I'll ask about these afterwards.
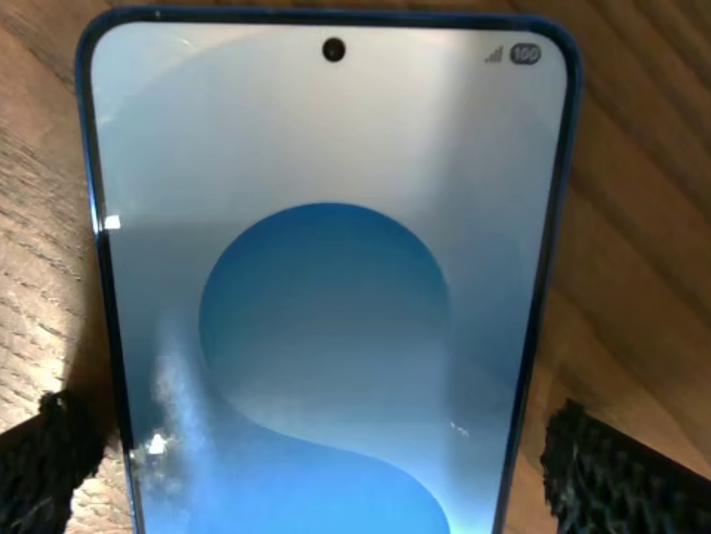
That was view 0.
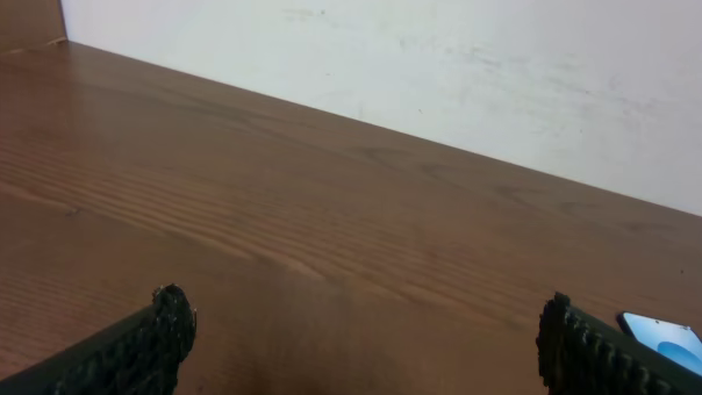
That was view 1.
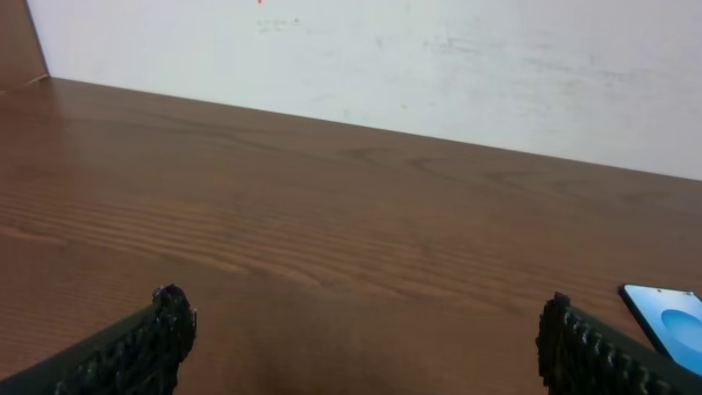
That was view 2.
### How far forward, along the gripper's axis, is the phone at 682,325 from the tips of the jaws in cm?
About 17.2 centimetres

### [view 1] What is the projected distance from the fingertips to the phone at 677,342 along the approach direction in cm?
About 18.0 centimetres

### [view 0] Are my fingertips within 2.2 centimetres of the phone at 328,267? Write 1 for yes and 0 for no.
0

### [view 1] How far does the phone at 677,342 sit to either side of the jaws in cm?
Right by 29.1 centimetres

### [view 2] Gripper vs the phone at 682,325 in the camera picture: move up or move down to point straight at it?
Down

